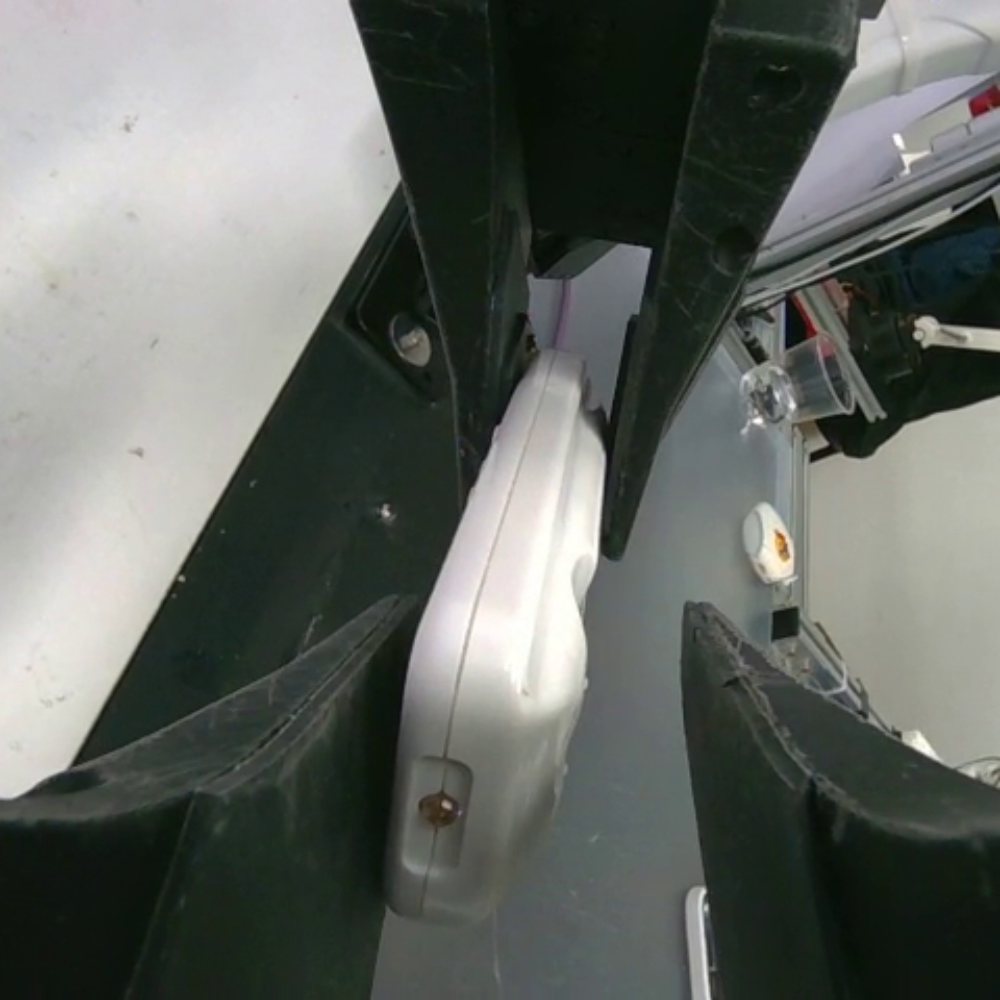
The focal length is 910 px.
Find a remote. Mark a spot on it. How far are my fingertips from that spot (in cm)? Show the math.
Where the fingertips would meet: at (551, 613), depth ≈ 14.9 cm
Remote: at (507, 605), depth ≈ 11.2 cm
Ahead = object depth - fingertip depth = 11.2 - 14.9 = -3.7 cm
Right of the fingertips ≈ -0.4 cm
Down from the fingertips ≈ -0.5 cm
Straight-line distance = √(ahead² + right² + down²) = √((-3.7)² + (-0.4)² + (-0.5)²) = 3.8 cm
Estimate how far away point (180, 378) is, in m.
0.379
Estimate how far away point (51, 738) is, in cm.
29.8
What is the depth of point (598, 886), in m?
0.520
